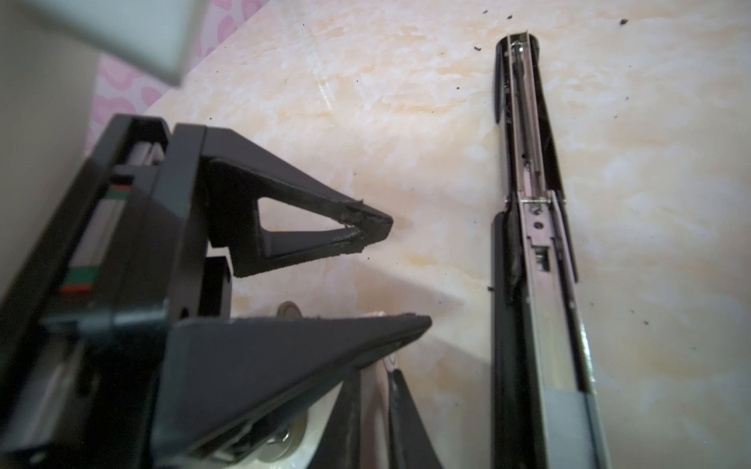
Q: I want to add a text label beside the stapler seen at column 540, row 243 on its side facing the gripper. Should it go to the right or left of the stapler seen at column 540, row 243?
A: left
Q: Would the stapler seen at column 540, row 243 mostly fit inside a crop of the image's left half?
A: no
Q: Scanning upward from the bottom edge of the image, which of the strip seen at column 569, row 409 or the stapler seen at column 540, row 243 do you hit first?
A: the strip
